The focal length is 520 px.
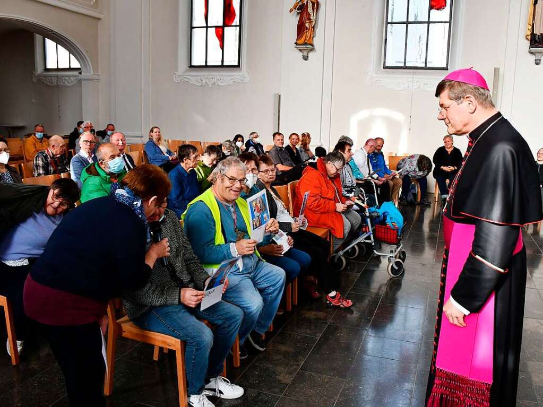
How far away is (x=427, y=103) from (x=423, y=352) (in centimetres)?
869

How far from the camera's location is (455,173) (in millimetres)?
10320

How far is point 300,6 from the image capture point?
11867 millimetres

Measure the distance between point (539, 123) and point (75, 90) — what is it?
1225cm

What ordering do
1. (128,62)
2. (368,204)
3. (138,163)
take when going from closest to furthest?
(368,204) < (138,163) < (128,62)

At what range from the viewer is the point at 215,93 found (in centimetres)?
1347

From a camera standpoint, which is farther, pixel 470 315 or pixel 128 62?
pixel 128 62

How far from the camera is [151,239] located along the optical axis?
2.59 meters

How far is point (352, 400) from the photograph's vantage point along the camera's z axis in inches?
124

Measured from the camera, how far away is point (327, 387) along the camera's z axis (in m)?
3.29

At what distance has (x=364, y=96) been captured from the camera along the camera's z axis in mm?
12008

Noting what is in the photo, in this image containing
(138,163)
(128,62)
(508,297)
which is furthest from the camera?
(128,62)

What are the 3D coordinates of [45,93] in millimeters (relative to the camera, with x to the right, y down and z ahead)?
(-6851, -3345, 15859)

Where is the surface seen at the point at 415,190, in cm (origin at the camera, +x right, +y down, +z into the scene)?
(295, -26, 1071)

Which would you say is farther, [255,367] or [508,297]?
[255,367]

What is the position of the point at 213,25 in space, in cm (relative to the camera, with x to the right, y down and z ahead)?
(-148, -451, 1325)

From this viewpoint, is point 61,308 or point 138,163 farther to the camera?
point 138,163

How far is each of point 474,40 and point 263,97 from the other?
16.2 ft

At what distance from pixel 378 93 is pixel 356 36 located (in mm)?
1378

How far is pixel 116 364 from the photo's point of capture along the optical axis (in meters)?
3.50

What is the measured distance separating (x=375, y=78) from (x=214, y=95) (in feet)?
13.6

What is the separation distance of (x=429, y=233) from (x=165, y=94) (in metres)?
8.66

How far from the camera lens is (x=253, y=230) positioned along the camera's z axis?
3699 millimetres
